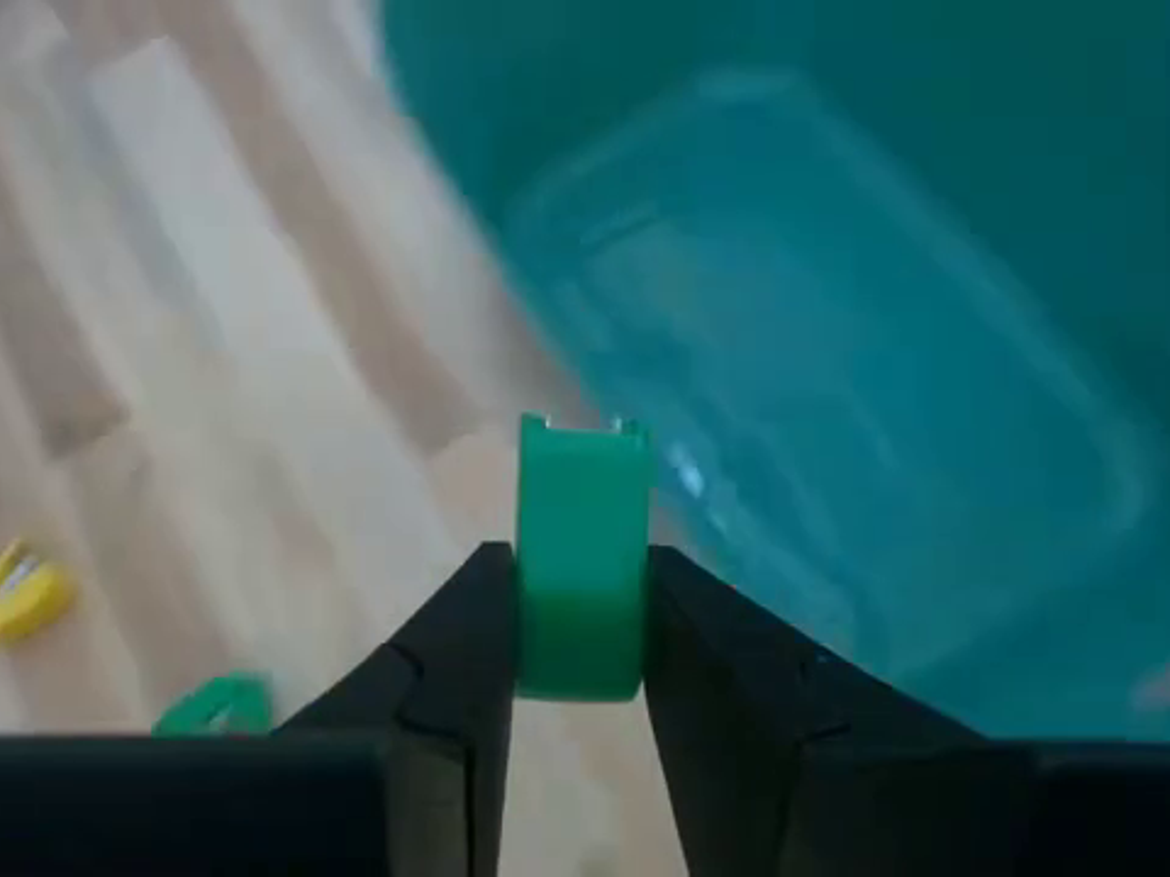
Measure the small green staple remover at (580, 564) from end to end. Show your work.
Actual size ~ 3.4 cm
Opposite edges: (574, 699), (588, 429)
Size in the image = sqrt((588 - 574)**2 + (699 - 429)**2) = 270 px
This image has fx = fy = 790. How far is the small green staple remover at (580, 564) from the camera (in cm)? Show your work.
Depth = focal length * actual size / size in the image = 790 * 3.4 / 270 = 9.9 cm
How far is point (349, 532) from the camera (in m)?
0.300
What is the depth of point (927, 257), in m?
0.299
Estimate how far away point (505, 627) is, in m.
0.081
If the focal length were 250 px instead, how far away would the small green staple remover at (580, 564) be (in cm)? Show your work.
Depth = focal length * actual size / size in the image = 250 * 3.4 / 270 = 3.1 cm
